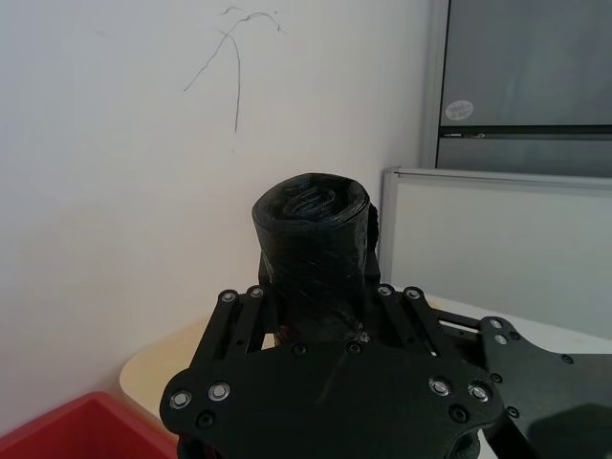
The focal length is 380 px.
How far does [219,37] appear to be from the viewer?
0.43m

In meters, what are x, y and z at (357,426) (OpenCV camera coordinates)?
(0.013, 0.050, 0.095)

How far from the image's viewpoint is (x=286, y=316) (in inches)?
6.28

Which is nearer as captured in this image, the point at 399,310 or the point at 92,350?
the point at 399,310

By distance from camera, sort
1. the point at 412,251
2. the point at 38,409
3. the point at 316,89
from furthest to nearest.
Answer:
1. the point at 412,251
2. the point at 316,89
3. the point at 38,409

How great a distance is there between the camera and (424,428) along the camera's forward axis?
0.306 ft

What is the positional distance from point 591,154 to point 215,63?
2.957 ft

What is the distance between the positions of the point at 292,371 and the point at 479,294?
2.475 feet

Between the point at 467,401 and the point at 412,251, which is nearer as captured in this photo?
the point at 467,401

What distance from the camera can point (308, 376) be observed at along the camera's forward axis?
11.0cm

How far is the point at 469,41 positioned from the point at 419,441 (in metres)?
1.10

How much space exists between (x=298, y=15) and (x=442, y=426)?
0.59 m

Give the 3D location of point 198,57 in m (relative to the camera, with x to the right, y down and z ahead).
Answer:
(-0.118, -0.190, 0.412)

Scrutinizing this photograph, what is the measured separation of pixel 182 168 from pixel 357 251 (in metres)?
0.32

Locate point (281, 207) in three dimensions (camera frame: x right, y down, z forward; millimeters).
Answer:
(-9, -9, 150)

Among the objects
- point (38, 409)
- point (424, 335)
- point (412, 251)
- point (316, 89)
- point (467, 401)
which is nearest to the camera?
point (467, 401)

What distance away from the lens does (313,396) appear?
0.10 m

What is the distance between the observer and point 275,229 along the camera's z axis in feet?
0.46

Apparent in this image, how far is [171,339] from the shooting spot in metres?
0.43

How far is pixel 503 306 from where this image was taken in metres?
0.75

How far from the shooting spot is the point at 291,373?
0.366 feet

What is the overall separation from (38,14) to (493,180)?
690 millimetres

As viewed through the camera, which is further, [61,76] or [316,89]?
[316,89]
